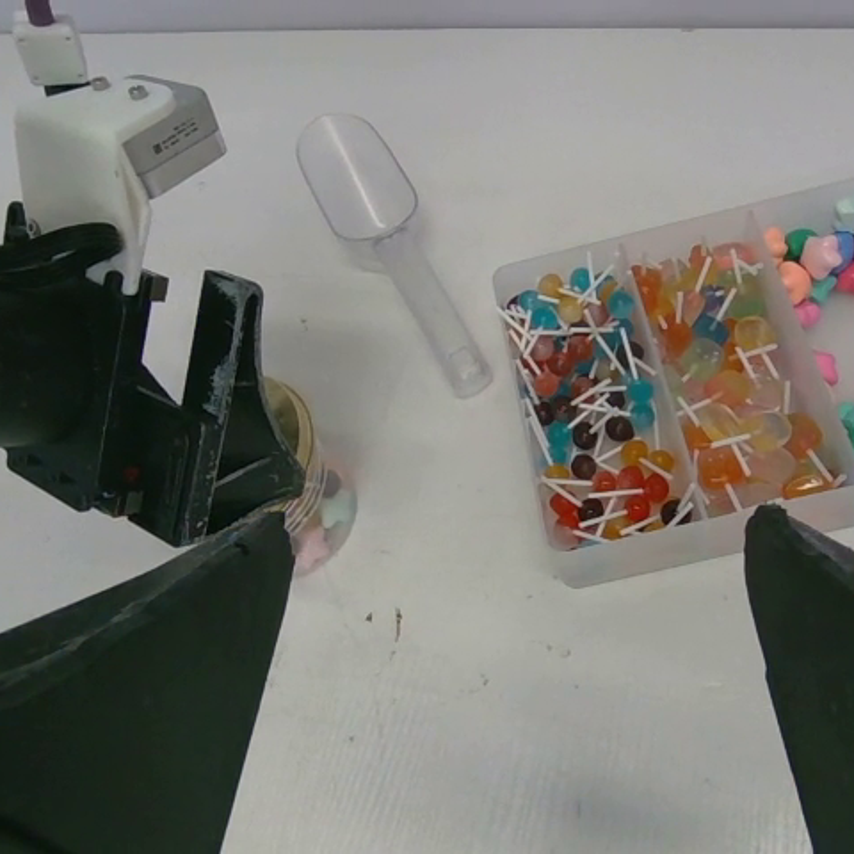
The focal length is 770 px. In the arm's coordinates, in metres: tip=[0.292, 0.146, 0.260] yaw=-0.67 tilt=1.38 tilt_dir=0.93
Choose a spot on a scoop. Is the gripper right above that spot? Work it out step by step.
Scoop: pixel (351, 169)
Spot straight below the gripper: (616, 713)
Offset right in the image ~ -0.153 m
Offset up in the image ~ 0.347 m
Image right, in the arm's axes = (cos(yaw), sin(yaw)) = (cos(-0.67), sin(-0.67)) = (0.784, -0.621)
Image up, in the arm's axes = (-sin(yaw), cos(yaw)) = (0.621, 0.784)
Move = offset right * image right + offset up * image up = -0.153 * (0.784, -0.621) + 0.347 * (0.621, 0.784) = (0.096, 0.367) m
Target = tip + move = (0.292, 0.146) + (0.096, 0.367) = (0.388, 0.513) m
Distance to move = sqrt(0.096**2 + 0.367**2) = 0.379 m
Lined up (within 0.02 m)? 0.379 >= 0.02, so no
